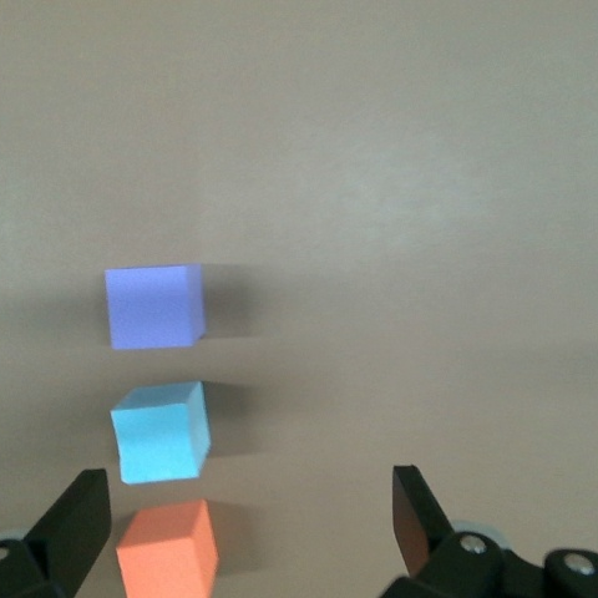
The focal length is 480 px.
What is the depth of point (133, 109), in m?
0.392
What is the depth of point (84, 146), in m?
0.396
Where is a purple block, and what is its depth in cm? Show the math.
Location: (153, 304)
Edges: (153, 267), (157, 348)
Apparent size = sqrt((157 - 153)^2 + (348 - 267)^2) = 81 px
Real size: about 5.9 cm
Distance from the camera = focal length * real size / apparent size = 480 * 5.9 / 81 = 35.0 cm
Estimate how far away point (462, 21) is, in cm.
38.2
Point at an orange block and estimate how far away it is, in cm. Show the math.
Location: (170, 553)
Edges: (119, 562), (217, 546)
Apparent size = sqrt((217 - 119)^2 + (562 - 546)^2) = 99 px
Real size: about 8.6 cm
Distance from the camera = focal length * real size / apparent size = 480 * 8.6 / 99 = 41.7 cm
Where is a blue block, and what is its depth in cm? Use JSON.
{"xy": [162, 430], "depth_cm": 36.5}
